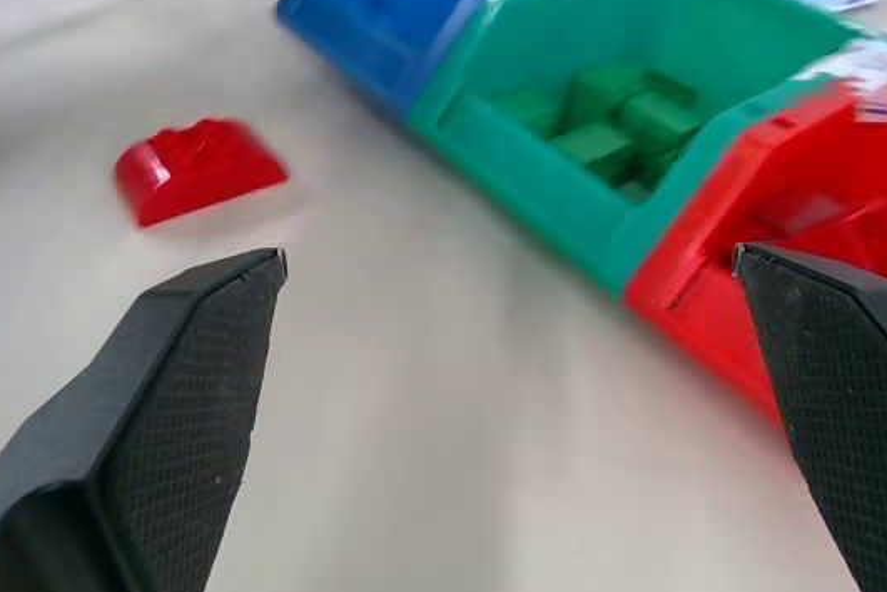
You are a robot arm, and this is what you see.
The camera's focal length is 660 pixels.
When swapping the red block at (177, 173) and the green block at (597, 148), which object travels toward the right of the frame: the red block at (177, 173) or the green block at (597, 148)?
The red block.
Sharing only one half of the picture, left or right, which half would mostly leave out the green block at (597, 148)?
Left.
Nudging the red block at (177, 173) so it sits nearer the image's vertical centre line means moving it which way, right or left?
Right.
